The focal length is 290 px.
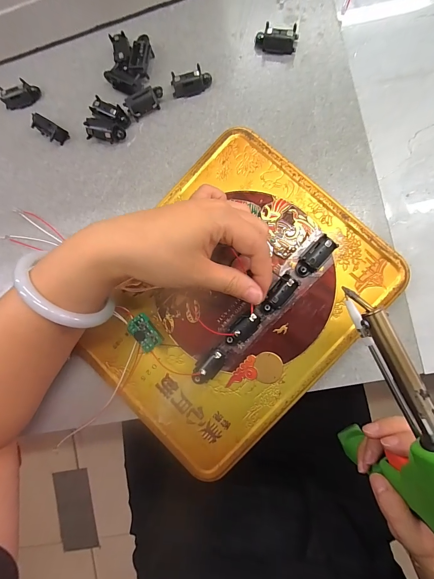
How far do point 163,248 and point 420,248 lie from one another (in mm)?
209

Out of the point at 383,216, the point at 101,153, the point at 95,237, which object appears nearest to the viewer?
the point at 95,237

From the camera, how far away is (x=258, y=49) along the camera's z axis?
0.855 ft

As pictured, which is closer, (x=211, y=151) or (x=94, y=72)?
(x=211, y=151)

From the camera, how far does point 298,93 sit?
256mm

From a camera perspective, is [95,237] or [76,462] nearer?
[95,237]

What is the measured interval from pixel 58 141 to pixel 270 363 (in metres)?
0.278

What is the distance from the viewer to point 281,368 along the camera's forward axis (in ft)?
0.761

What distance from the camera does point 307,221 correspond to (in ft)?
0.777

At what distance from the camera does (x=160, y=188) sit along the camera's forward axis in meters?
0.267

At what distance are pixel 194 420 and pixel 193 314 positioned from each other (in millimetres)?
85

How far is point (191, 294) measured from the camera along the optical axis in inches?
9.52

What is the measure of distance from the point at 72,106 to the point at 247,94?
0.164 m

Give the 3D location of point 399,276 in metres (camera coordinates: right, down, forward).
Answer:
(0.141, -0.010, 0.227)

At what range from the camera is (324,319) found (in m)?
0.231

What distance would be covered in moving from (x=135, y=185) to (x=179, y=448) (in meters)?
0.231

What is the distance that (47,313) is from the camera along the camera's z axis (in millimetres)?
176

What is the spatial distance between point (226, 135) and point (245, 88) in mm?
53

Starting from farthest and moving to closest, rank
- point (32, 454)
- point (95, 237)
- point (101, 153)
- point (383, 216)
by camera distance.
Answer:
point (32, 454) > point (101, 153) > point (383, 216) > point (95, 237)

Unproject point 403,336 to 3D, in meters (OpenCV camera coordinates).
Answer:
(0.152, 0.039, 0.240)

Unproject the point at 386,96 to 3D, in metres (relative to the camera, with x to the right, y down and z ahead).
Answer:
(0.143, -0.164, 0.249)

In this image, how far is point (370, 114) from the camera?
0.249m
